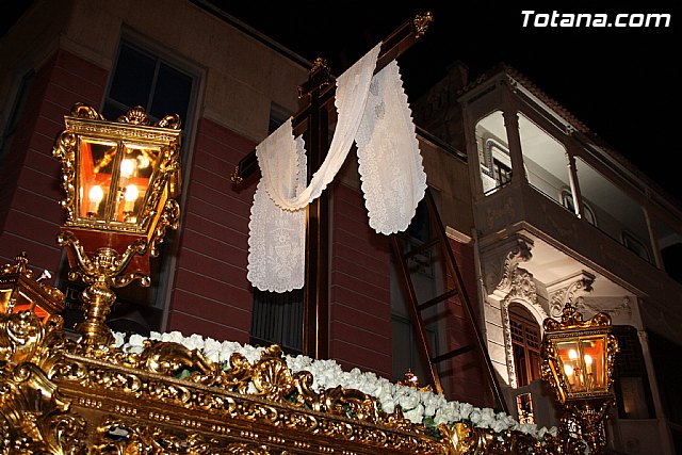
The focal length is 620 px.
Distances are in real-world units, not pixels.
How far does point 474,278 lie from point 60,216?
214 inches

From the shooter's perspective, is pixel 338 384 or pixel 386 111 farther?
pixel 386 111

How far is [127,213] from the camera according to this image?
80.9 inches

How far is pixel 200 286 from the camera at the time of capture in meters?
5.66

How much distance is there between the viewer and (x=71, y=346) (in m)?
1.79

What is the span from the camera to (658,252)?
36.8 ft

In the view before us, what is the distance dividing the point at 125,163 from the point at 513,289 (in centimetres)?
741

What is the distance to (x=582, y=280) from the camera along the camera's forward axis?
9.17 meters

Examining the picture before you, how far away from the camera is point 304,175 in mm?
4266

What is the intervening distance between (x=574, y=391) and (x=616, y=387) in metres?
6.75

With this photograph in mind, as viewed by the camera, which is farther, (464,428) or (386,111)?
(386,111)

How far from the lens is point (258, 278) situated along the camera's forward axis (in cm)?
431

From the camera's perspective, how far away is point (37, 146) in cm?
513

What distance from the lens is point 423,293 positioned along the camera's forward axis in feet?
26.8

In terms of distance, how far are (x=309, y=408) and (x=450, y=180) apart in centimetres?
719

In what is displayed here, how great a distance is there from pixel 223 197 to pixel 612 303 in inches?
264

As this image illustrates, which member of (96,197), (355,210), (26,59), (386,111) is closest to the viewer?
(96,197)

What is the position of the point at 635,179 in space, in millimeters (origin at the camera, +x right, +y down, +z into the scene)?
(5440, -885, 11523)

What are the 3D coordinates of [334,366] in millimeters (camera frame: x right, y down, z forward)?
(-29, 578, 2605)

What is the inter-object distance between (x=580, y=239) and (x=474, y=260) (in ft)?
5.41

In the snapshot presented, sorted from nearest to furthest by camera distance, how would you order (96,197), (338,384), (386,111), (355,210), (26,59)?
(96,197)
(338,384)
(386,111)
(26,59)
(355,210)

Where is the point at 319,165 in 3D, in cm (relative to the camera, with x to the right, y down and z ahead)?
(-14, -38, 386)

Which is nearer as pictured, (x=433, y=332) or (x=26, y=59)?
(x=26, y=59)
